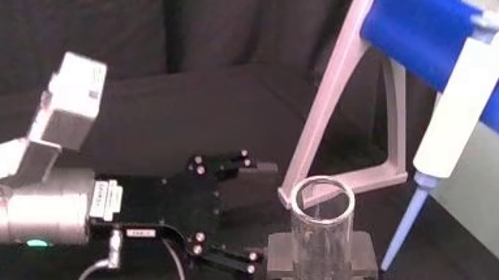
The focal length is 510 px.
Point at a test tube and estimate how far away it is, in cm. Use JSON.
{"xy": [321, 225], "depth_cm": 13.2}
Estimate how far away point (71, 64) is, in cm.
28.7
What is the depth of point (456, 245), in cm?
54.3
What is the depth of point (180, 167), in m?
0.63
